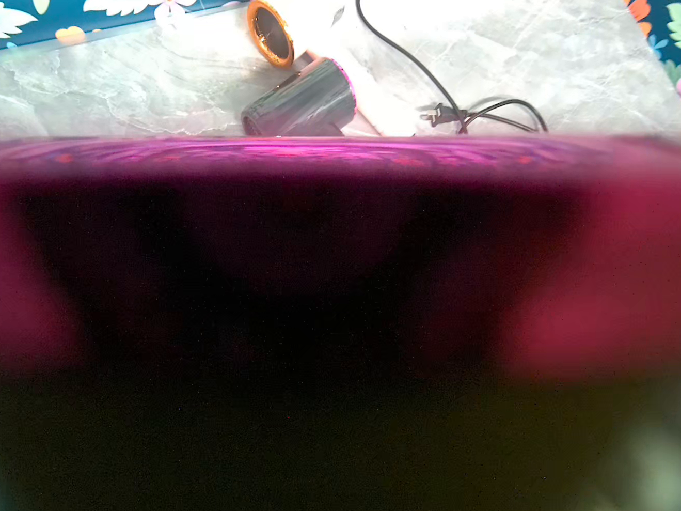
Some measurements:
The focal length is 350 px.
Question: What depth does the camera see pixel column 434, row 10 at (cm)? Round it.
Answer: About 51 cm

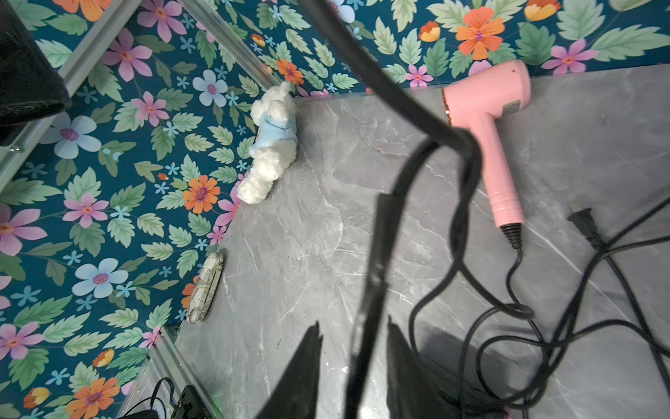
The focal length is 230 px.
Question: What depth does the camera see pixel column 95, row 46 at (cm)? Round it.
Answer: About 45 cm

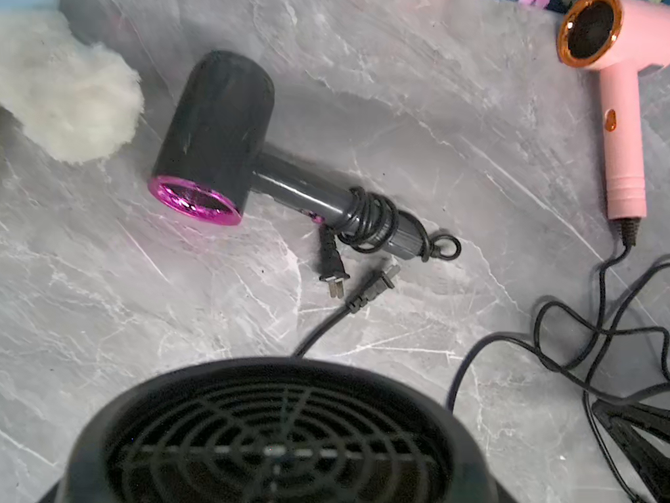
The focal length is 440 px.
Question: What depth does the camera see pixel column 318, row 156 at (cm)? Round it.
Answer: About 42 cm

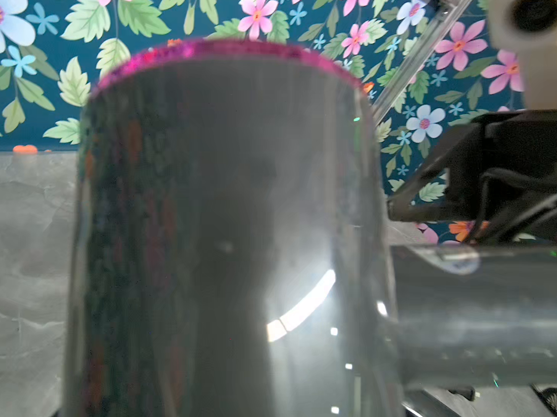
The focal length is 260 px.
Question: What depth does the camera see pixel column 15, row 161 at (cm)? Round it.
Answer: About 34 cm

